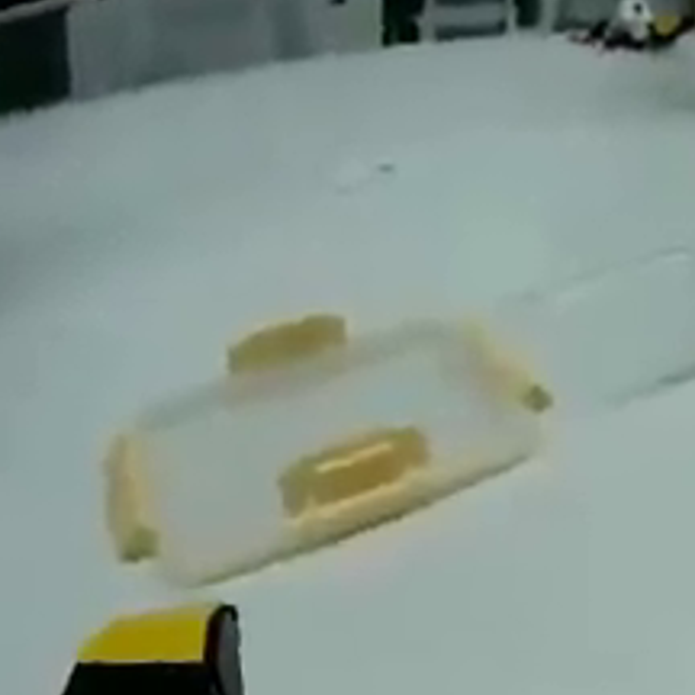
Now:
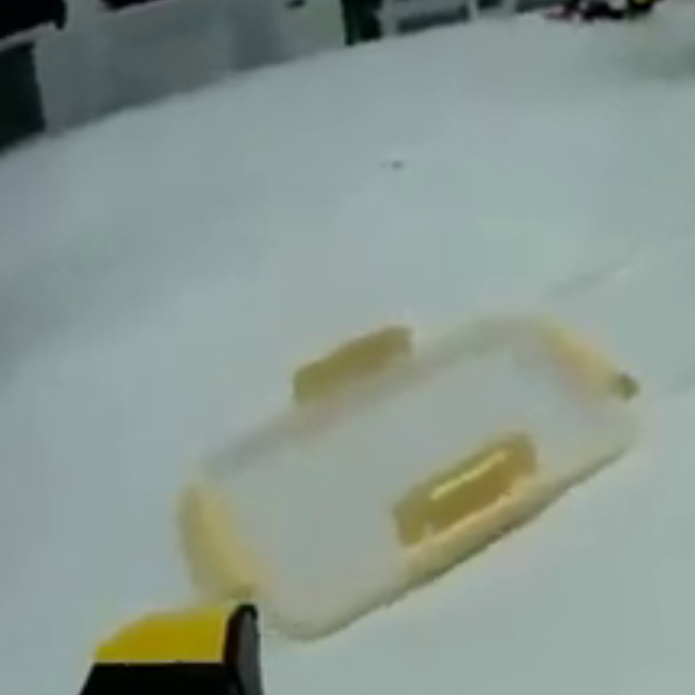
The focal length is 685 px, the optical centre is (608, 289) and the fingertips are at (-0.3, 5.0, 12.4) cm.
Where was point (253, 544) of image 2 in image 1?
[162, 494]
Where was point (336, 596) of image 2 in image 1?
[225, 552]
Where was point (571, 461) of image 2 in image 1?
[467, 460]
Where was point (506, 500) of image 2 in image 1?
[396, 486]
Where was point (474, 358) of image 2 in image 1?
[402, 355]
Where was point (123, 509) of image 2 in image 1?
[63, 450]
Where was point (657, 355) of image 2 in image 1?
[587, 373]
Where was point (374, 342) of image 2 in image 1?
[307, 327]
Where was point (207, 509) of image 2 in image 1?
[130, 458]
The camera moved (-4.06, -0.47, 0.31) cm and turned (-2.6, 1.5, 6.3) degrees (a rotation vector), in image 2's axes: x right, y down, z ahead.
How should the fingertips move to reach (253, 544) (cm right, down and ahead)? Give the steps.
Match in image 1: (162, 494)
Lens distortion: too large to triangulate
Estimated depth ≈ 22.8 cm
Right of the camera ≈ -13.9 cm
Down from the camera ≈ 10.0 cm
Offset = (right, down, depth) − fingertips = (-13.9, 10.0, 22.8) − (-0.3, 5.0, 12.4) = (-13.6, 5.0, 10.4) cm
Between the fingers? no
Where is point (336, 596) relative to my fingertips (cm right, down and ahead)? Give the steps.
Match in image 1: (225, 552)
Lens distortion: too large to triangulate
Estimated depth ≈ 21.2 cm
Right of the camera ≈ -9.7 cm
Down from the camera ≈ 10.9 cm
Offset = (right, down, depth) − fingertips = (-9.7, 10.9, 21.2) − (-0.3, 5.0, 12.4) = (-9.4, 5.9, 8.8) cm
Between the fingers? no
